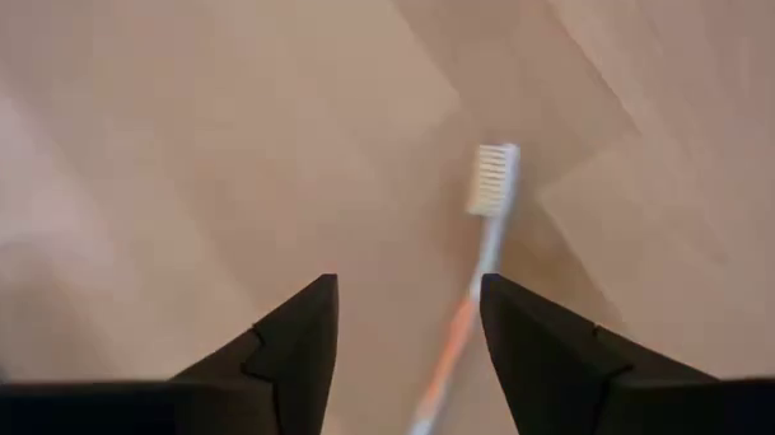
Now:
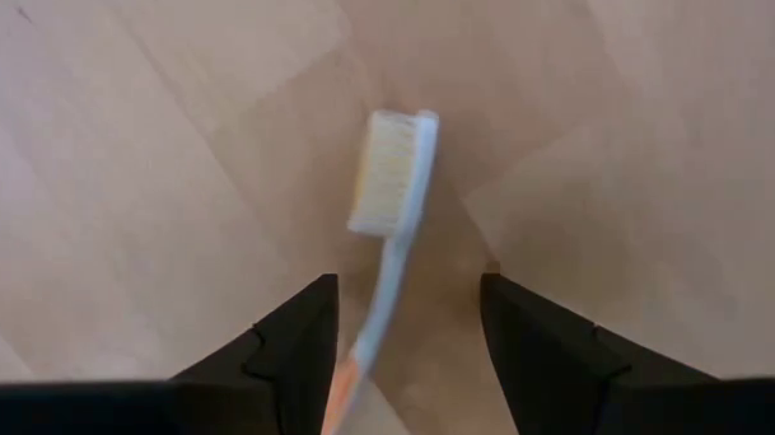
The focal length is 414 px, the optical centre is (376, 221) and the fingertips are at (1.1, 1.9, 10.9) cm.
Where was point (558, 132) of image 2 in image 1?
[593, 153]
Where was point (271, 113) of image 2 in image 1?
[417, 148]
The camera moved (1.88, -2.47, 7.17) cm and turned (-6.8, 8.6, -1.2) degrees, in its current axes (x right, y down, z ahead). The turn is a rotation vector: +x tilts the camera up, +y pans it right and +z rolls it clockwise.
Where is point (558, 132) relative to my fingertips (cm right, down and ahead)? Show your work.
Match in image 1: (593, 153)
Lens distortion: small
With the camera's turn undone = (593, 153) rotated by (6.8, -8.6, 1.2) degrees = (525, 111)
Parallax in x = 525 - 558 = -33 px
Pixels from centre = 525 - 376 = 149 px
Depth = (focal length × move right - pixels from centre × move ahead) / parallax = (414 × 1.88 - 149 × 7.17) / (-33) = (778.32 - 1068.33) / (-33) = -290.01 / (-33) = 8.8 cm
Right of the camera = (x - centre x) × depth / focal length = (558 - 376) × 8.8 / 414 = 3.9 cm
Down from the camera = (y - centre y) × depth / focal length = (132 - 221) × 8.8 / 414 = -1.9 cm
Offset = (right, down, depth) - fingertips = (3.9, -1.9, 8.8) - (1.1, 1.9, 10.9) = (2.8, -3.8, -2.1) cm
Would the fingertips close on that exact spot? no
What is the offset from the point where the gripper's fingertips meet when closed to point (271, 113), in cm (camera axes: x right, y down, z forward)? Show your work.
Match in image 1: (417, 148)
Lens distortion: small
With the camera's turn undone = (417, 148) rotated by (6.8, -8.6, 1.2) degrees = (357, 97)
Parallax in x = 357 - 271 = 86 px
Pixels from centre = 357 - 376 = -19 px
Depth = (focal length × move right - pixels from centre × move ahead) / parallax = (414 × 1.88 - (-19) × 7.17) / 86 = (778.32 - (-136.23)) / 86 = 914.55 / 86 = 10.6 cm
Right of the camera = (x - centre x) × depth / focal length = (271 - 376) × 10.6 / 414 = -2.7 cm
Down from the camera = (y - centre y) × depth / focal length = (113 - 221) × 10.6 / 414 = -2.8 cm
Offset = (right, down, depth) - fingertips = (-2.7, -2.8, 10.6) - (1.1, 1.9, 10.9) = (-3.8, -4.7, -0.3) cm
Would the fingertips close on that exact spot? no
